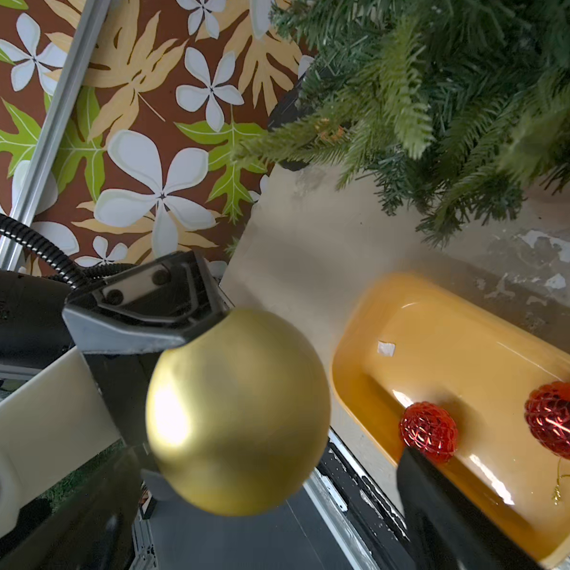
Input: Suppose the arm on whichever side of the frame is closer handles the shallow yellow plastic tray near column 466, row 362. Is that the right-side arm?
Output: yes
Input: To get rid of the shallow yellow plastic tray near column 466, row 362 with a single half-width crop, which side should I cut away, left or right?
Output: right
